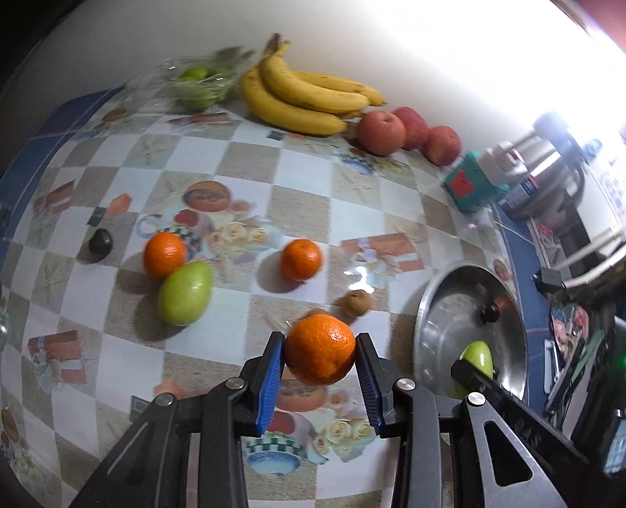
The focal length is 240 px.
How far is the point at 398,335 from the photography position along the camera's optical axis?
22.4cm

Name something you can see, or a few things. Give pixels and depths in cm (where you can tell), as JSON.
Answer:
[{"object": "brown kiwi", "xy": [355, 302], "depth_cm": 20.0}, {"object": "bowl", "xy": [439, 288], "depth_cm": 23.5}, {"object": "teal box", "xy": [471, 183], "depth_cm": 30.0}, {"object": "dark plum", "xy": [101, 241]}]

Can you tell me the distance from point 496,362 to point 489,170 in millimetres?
271

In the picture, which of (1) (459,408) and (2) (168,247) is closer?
(1) (459,408)

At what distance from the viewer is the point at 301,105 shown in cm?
26.4

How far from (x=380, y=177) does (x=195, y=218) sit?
0.775 ft

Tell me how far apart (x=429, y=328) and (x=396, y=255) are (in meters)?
0.089

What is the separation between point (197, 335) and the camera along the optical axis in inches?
6.79

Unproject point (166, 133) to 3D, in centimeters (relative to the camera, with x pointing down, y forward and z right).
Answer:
(-18.8, 23.1, -20.0)

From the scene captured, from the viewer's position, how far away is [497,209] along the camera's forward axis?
0.405m

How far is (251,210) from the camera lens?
0.228m

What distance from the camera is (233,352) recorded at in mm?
176

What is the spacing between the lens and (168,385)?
5.87 inches

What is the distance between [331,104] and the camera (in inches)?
10.36

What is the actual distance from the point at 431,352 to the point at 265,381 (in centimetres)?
21.0

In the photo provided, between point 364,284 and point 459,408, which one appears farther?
point 364,284

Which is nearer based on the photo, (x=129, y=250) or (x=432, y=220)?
(x=129, y=250)

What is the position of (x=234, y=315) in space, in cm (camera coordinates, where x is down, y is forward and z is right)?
(3.3, 18.8, -6.8)
